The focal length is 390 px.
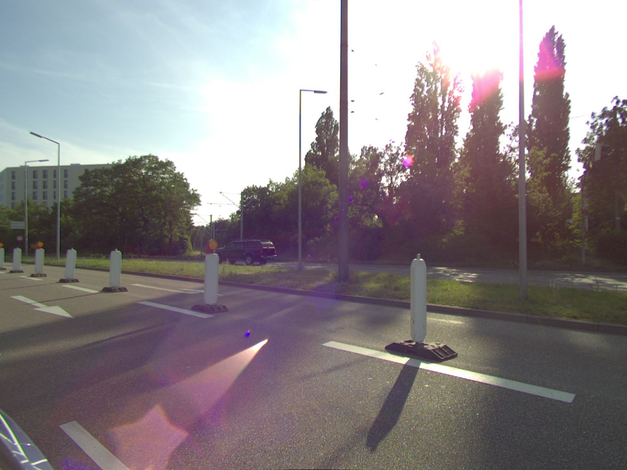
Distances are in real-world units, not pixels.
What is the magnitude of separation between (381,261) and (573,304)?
23274 millimetres

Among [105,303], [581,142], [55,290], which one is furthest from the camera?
[581,142]

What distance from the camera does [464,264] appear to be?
25.6 m

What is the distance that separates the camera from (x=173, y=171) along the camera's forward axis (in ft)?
160

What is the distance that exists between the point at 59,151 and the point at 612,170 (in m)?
38.4

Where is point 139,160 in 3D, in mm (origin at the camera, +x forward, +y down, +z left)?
(50816, -9334, 22484)

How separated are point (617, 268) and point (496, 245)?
7193 mm

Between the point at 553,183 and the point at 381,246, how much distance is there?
2418 centimetres

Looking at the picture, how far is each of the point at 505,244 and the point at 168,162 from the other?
4544cm

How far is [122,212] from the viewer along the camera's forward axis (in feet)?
161

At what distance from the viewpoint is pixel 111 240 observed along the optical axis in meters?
58.2

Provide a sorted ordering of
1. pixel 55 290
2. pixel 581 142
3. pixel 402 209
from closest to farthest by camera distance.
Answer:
pixel 55 290, pixel 581 142, pixel 402 209

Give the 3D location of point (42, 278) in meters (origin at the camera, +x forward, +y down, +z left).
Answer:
(16.98, 1.82, 11.65)

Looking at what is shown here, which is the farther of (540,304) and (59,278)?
(59,278)

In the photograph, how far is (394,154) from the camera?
36737 millimetres

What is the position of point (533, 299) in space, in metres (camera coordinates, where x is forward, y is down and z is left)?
(7.86, 1.26, -4.45)

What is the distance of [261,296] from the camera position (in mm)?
10246

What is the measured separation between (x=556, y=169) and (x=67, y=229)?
217 feet

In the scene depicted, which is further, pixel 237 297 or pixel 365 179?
pixel 365 179

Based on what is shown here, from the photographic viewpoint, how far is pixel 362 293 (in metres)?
9.72

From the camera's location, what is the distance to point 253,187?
6495 cm

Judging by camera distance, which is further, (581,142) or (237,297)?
(581,142)

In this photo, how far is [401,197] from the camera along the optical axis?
32.8 meters
